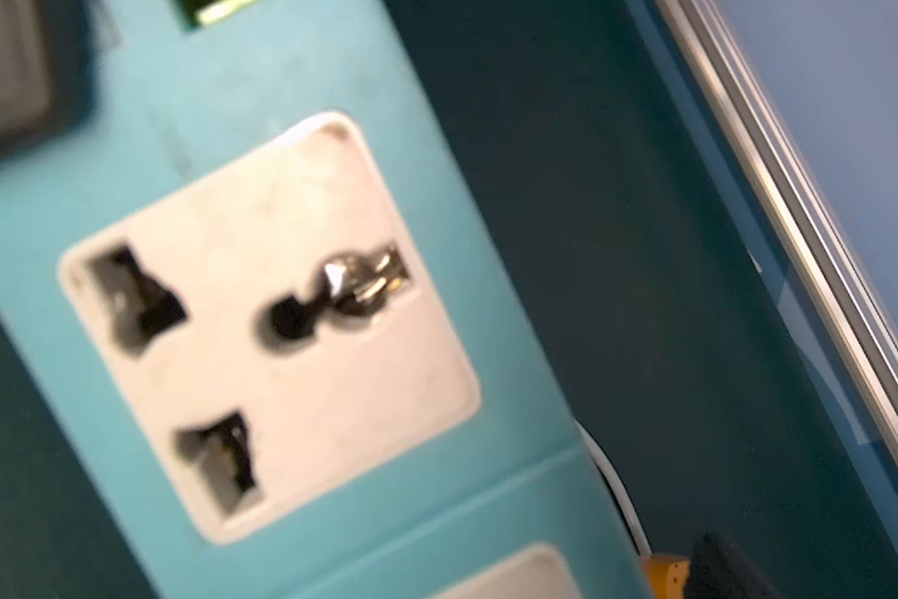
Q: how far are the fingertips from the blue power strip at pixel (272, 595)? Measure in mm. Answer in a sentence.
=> Right now, the blue power strip is 39 mm from the gripper tips.
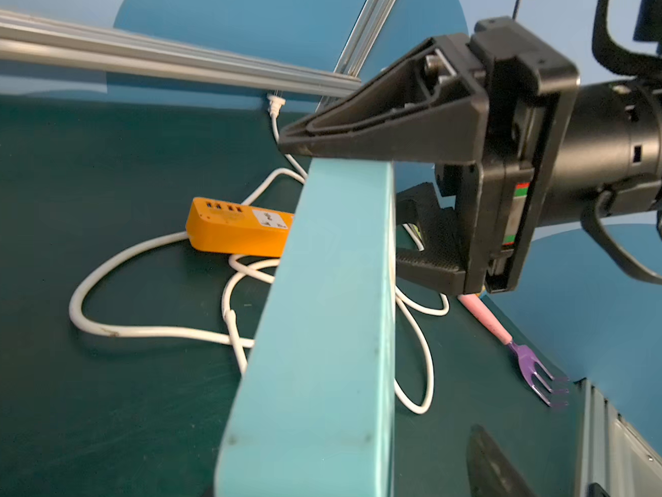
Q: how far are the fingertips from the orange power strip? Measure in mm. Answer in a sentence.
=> Right now, the orange power strip is 261 mm from the gripper tips.
